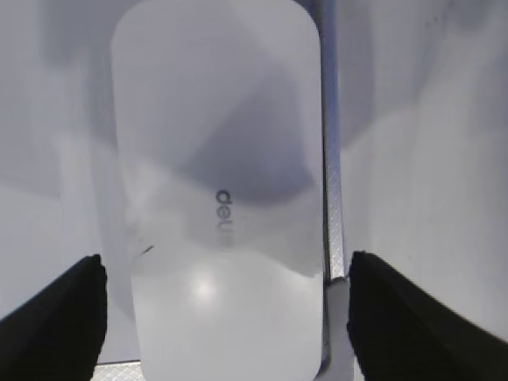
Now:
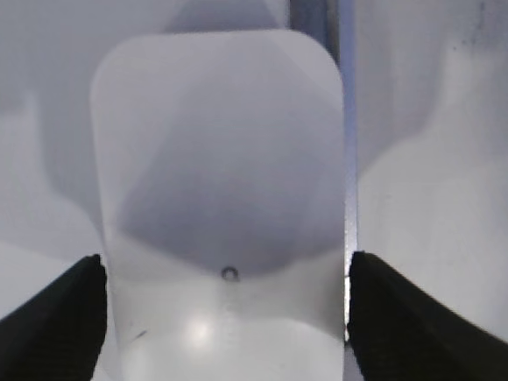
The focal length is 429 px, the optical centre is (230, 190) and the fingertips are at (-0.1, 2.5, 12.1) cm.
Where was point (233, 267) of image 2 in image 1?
[227, 191]
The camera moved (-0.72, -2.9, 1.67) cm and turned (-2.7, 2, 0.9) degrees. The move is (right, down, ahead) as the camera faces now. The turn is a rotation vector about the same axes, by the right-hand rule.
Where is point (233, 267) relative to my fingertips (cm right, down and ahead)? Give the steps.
In image 1: (227, 191)
Lens distortion: small
Without the rotation = (227, 191) rotated by (2.7, -2, -0.9) degrees = (212, 171)
Disparity in y = 171 - 267 = -96 px
Pixels from centre = 171 - 190 = -19 px
Depth = (focal length * move down - pixels from centre * move ahead) / disparity = (429 * (-2.9) - (-19) * 1.67) / (-96) = (-1244.1 - (-31.73)) / (-96) = -1212.37 / (-96) = 12.6 cm
Right of the camera = (x - centre x) * depth / focal length = (233 - 230) * 12.6 / 429 = 0.1 cm
Down from the camera = (y - centre y) * depth / focal length = (267 - 190) * 12.6 / 429 = 2.3 cm
Offset = (right, down, depth) - fingertips = (0.1, 2.3, 12.6) - (-0.1, 2.5, 12.1) = (0.2, -0.2, 0.5) cm
Between the fingers? maybe
